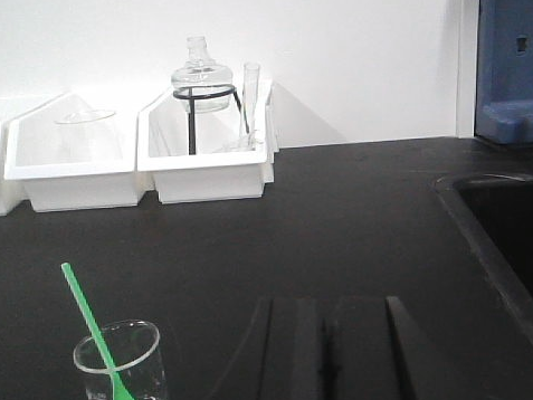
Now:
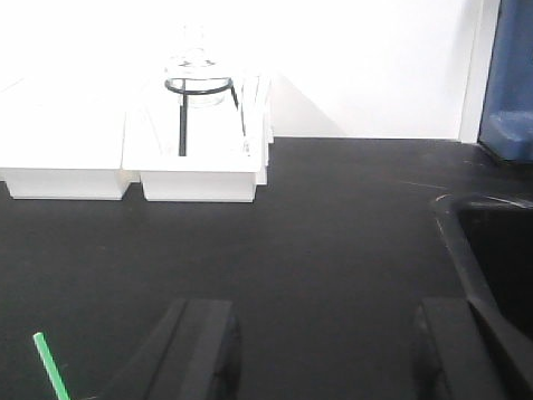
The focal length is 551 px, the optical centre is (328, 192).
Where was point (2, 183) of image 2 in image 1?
[27, 202]
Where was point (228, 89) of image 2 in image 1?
[231, 94]
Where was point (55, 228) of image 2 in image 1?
[76, 231]
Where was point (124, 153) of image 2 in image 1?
[138, 156]
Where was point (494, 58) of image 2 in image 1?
[480, 53]
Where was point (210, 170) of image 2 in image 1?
[219, 165]
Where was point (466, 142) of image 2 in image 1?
[464, 137]
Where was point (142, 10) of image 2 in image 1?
[148, 38]
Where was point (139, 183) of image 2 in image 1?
[153, 191]
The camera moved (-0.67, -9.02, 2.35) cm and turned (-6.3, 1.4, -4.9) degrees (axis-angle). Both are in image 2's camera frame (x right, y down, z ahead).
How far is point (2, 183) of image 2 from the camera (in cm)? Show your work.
In image 1: (27, 202)
Lens distortion: small
Corrected for the turn = (27, 202) rotated by (6.3, -1.4, 4.9) degrees = (10, 114)
Parallax in y = 114 − 183 = -69 px
Pixels from centre = 114 − 192 = -78 px
Depth = (focal length × move down − pixels from centre × move ahead) / parallax = (551 × (-9.02) − (-78) × 2.35) / (-69) = (-4970.02 − (-183.3)) / (-69) = -4786.72 / (-69) = 69.4 cm
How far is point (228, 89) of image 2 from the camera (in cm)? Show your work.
In image 1: (231, 94)
Lens distortion: small
Corrected for the turn = (231, 94) rotated by (6.3, -1.4, 4.9) degrees = (226, 21)
Parallax in y = 21 − 89 = -68 px
Pixels from centre = 21 − 192 = -171 px
Depth = (focal length × move down − pixels from centre × move ahead) / parallax = (551 × (-9.02) − (-171) × 2.35) / (-68) = (-4970.02 − (-401.85)) / (-68) = -4568.17 / (-68) = 67.2 cm
